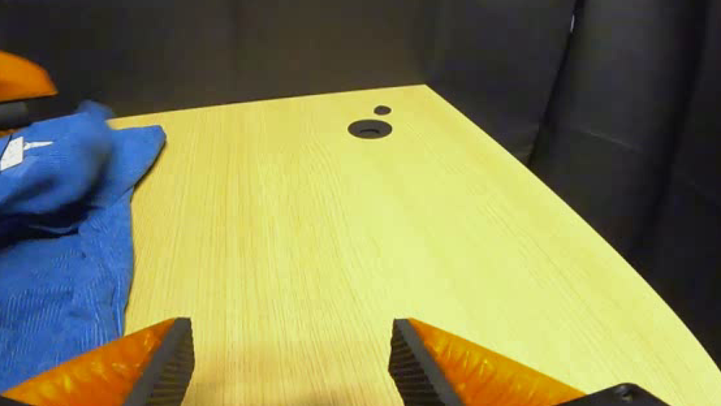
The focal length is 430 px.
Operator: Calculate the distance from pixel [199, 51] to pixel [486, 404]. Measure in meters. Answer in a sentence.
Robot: Taking depth into account, pixel [199, 51] and pixel [486, 404] are 0.559 meters apart.
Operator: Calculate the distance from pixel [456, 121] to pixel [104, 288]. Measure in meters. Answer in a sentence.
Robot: Taking depth into account, pixel [456, 121] and pixel [104, 288] are 0.449 meters apart.
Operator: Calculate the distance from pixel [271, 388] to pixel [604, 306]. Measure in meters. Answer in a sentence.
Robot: Taking depth into account, pixel [271, 388] and pixel [604, 306] are 0.230 meters apart.
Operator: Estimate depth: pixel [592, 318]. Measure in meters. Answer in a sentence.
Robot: The scene depth at pixel [592, 318] is 0.248 meters.
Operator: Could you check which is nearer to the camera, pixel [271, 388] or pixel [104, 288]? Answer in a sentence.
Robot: In the depth comparison of pixel [271, 388] and pixel [104, 288], the closer one is pixel [271, 388].
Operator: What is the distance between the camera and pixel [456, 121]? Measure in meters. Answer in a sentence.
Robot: The camera sees pixel [456, 121] at a depth of 0.521 meters.
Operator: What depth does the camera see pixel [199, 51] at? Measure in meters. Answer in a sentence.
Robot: The depth of pixel [199, 51] is 0.500 meters.
